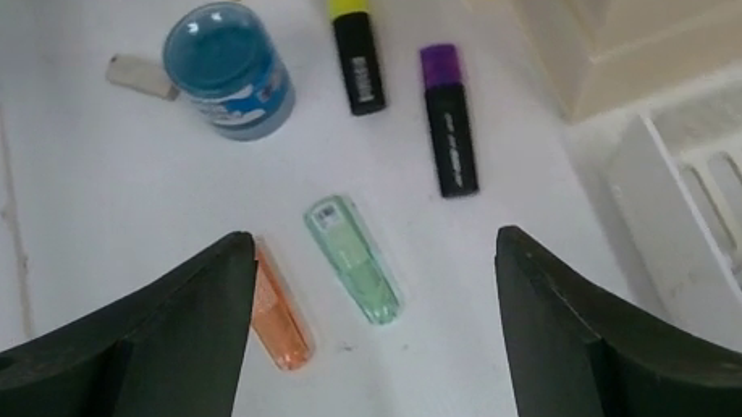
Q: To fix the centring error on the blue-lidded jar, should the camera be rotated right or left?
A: left
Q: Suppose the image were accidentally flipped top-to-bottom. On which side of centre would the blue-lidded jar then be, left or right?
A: left
